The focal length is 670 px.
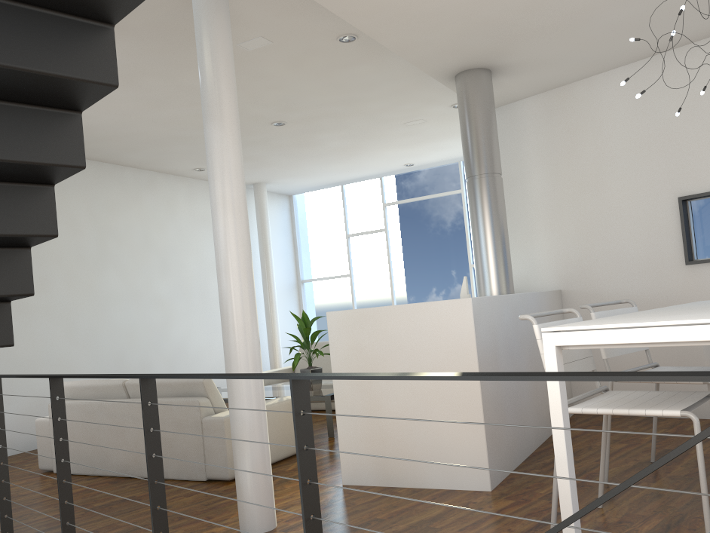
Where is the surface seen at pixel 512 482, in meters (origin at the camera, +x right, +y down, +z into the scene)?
(0.71, 0.97, 2.97)

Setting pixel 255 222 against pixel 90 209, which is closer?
pixel 90 209

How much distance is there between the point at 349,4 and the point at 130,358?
4.23 metres

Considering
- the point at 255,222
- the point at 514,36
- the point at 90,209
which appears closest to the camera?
the point at 514,36

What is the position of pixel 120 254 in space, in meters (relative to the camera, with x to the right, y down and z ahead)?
(-2.16, -0.11, 6.19)

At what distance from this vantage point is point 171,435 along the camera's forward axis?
3678 mm

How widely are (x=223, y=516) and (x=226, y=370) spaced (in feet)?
2.32

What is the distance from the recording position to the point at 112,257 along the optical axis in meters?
6.10

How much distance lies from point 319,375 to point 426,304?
5.55 ft

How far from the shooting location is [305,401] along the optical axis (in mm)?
1449

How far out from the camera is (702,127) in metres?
3.88

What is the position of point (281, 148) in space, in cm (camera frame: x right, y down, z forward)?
(-68, -110, 625)

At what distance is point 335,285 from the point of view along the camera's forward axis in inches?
332

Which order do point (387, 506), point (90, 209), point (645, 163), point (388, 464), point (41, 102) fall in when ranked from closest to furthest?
point (41, 102) < point (387, 506) < point (388, 464) < point (645, 163) < point (90, 209)

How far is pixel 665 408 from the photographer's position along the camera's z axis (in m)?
2.00

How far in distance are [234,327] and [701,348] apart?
9.26 feet

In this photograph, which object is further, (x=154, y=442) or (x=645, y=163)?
(x=645, y=163)

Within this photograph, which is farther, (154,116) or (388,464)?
(154,116)

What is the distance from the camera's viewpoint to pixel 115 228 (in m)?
6.17

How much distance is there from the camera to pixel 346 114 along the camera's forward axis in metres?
5.38

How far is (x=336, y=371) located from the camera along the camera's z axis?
324 cm

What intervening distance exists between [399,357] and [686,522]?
1326 mm

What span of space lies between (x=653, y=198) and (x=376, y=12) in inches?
83.4
